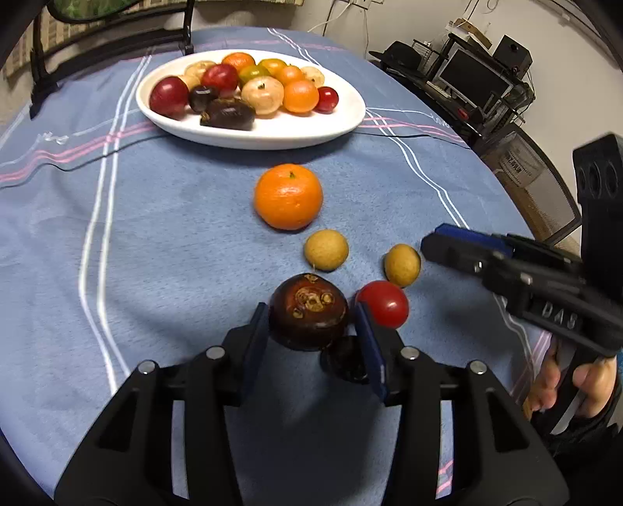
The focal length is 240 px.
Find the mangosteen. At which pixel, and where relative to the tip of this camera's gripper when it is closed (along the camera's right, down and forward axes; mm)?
[307, 307], offset (-1, -7, -21)

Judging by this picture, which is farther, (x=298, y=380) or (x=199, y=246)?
(x=199, y=246)

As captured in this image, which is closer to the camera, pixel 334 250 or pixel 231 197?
pixel 334 250

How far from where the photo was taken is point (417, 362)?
67 millimetres

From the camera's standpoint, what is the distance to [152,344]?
3.79 inches

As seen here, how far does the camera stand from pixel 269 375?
109 millimetres

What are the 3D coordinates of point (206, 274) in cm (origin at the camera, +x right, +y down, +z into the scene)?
(-6.0, 1.5, 12.7)

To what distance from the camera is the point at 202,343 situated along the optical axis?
10.7 centimetres

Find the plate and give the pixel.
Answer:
(334, 124)

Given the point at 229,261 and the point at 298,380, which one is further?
the point at 229,261

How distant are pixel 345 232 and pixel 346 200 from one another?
0.031 metres

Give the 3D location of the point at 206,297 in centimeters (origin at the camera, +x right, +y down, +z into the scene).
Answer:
(-5.7, 2.7, 12.0)

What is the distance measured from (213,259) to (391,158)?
205mm

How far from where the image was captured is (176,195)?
5.87 inches

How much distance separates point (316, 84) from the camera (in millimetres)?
250

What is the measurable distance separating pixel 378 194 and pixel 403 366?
6.23 inches

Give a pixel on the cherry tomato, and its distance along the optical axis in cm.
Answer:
(384,309), 11.8 cm

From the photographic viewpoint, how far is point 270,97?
7.55 inches

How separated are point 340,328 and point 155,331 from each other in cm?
9.6

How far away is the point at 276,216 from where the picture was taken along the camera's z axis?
0.463 feet
